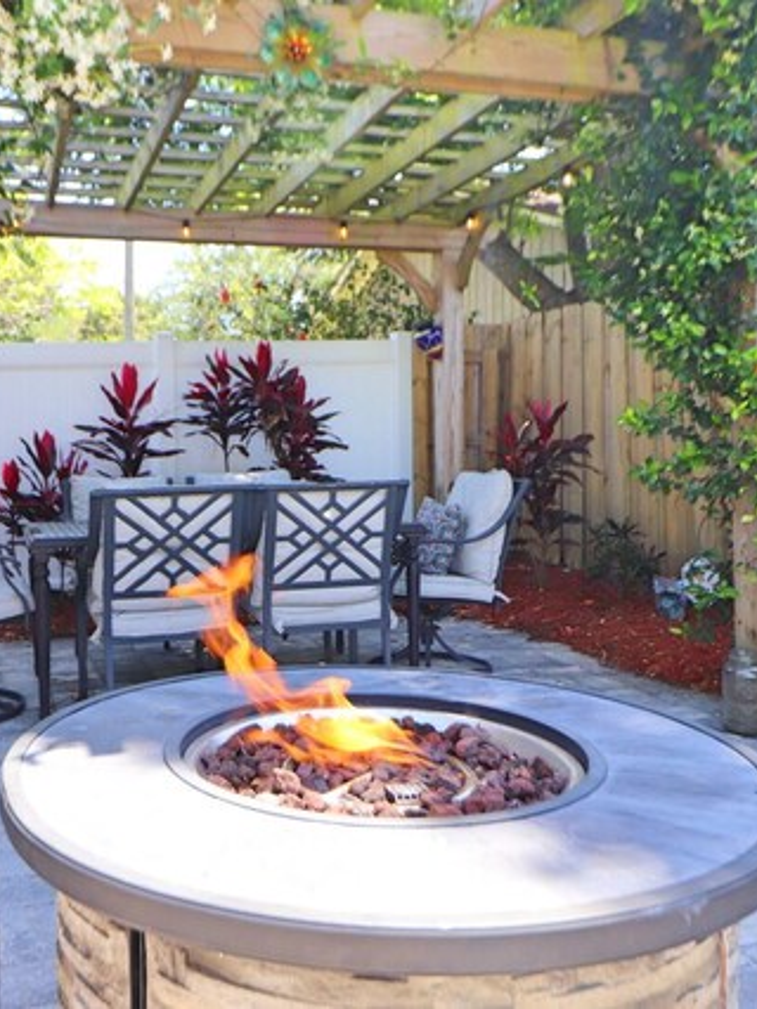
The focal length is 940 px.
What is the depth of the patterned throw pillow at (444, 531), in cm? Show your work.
Edges: (433, 498), (437, 574)
Real span ≈ 35.9 cm
Apparent span = √((437 - 433)² + (574 - 498)²) = 76 px
Depth = focal length × real span / apparent span = 940 × 35.9 / 76 = 444.0 cm
